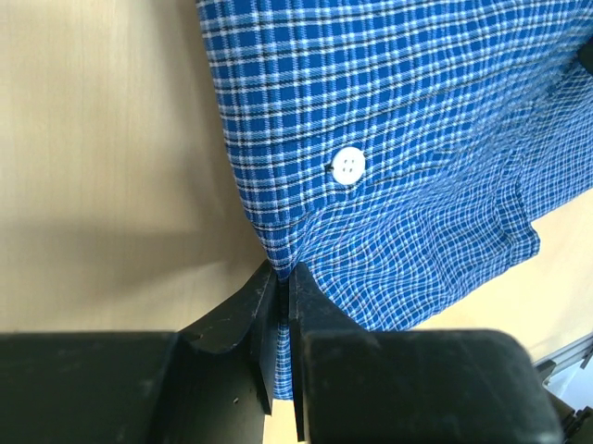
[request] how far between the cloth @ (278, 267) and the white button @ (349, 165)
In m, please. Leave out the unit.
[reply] 0.046
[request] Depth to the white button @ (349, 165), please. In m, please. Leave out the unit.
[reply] 0.136
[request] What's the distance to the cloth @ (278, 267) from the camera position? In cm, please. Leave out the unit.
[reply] 13.5
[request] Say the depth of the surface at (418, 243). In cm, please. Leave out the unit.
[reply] 20.3
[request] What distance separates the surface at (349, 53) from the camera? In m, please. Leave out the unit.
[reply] 0.114
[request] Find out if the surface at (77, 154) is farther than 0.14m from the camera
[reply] no
